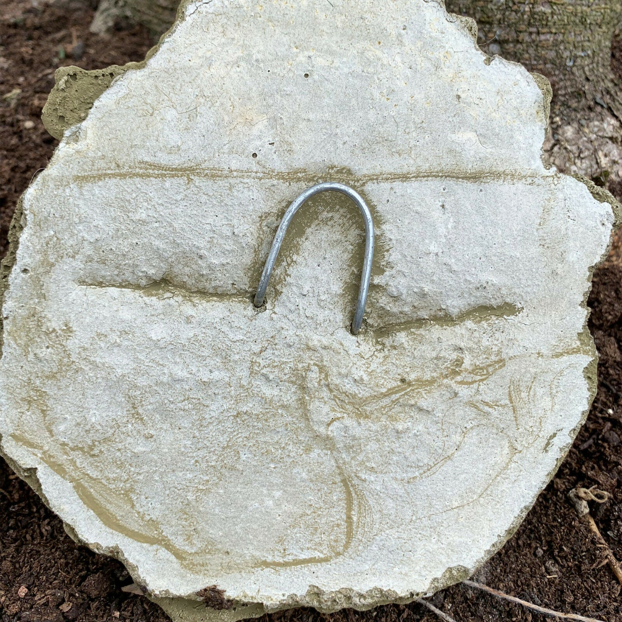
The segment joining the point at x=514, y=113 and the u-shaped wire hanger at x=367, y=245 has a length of 0.075 m.
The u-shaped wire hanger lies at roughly 0.284 m from the camera.
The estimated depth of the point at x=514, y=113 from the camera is 0.288 m.
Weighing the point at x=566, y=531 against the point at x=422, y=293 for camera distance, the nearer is the point at x=422, y=293.
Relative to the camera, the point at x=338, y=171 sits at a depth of 0.286 m.
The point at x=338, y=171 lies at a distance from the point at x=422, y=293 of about 0.057 m.
